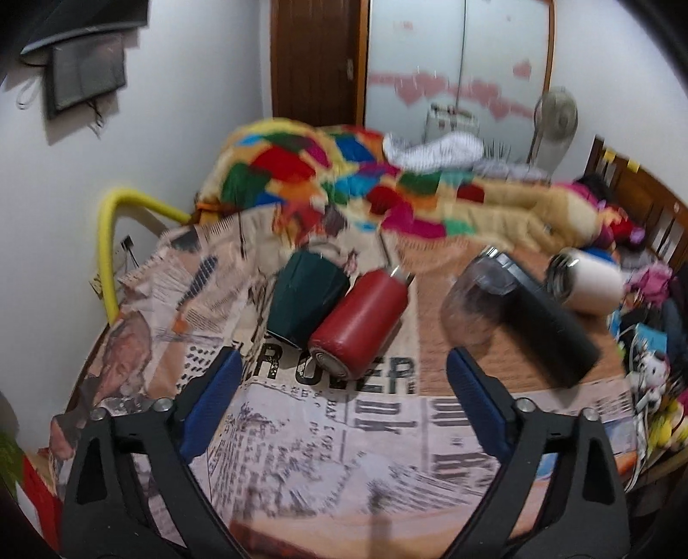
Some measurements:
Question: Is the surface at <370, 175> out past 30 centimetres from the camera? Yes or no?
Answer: Yes.

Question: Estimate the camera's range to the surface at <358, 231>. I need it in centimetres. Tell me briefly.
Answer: That's 51.2 centimetres.

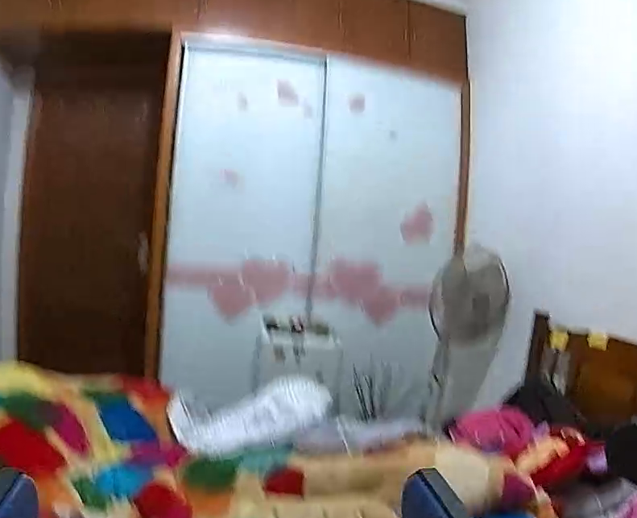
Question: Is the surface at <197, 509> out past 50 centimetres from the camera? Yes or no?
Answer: Yes.

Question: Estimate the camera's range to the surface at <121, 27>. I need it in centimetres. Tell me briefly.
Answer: That's 213.9 centimetres.

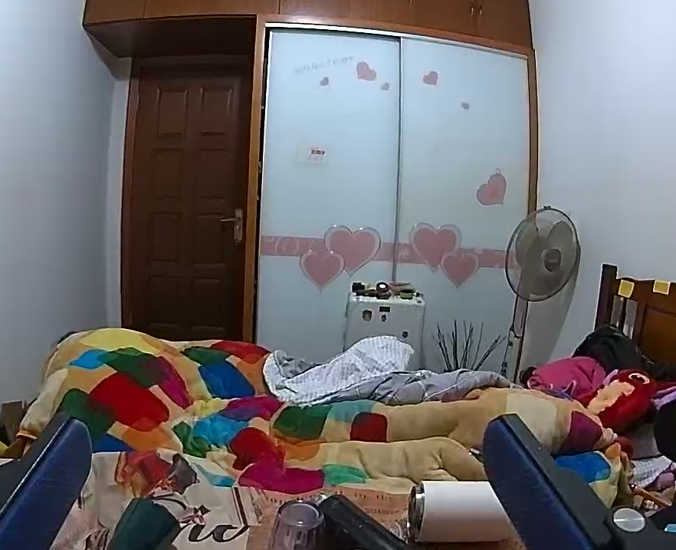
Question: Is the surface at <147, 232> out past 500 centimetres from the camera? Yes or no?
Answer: No.

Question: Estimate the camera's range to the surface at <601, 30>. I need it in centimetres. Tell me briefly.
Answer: That's 168.2 centimetres.

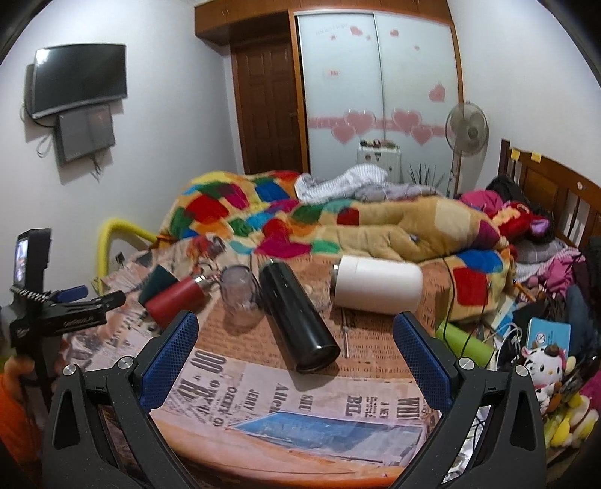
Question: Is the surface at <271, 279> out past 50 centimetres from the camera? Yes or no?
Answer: No.

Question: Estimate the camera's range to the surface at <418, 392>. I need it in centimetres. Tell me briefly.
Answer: That's 23.0 centimetres.

